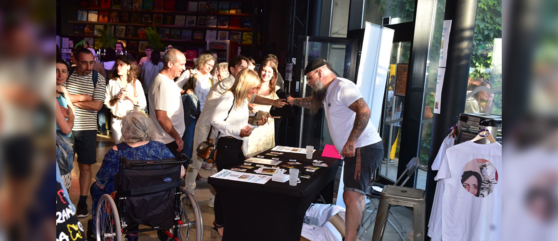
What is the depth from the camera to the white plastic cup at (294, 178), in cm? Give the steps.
Opposite edges: (294, 168), (293, 186)
Real span parallel to the image plane ≈ 11.4 cm
Apparent span = √((294 − 293)² + (186 − 168)²) = 18 px
Focal length ≈ 410 px
Depth = focal length × real span ÷ apparent span = 410 × 11.4 ÷ 18 = 259.7 cm
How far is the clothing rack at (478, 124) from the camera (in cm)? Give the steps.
Opposite edges: (456, 128), (501, 128)
Real span parallel to the image plane ≈ 32.8 cm
Apparent span = 501 − 456 = 45 px
Depth = focal length × real span ÷ apparent span = 410 × 32.8 ÷ 45 = 298.8 cm
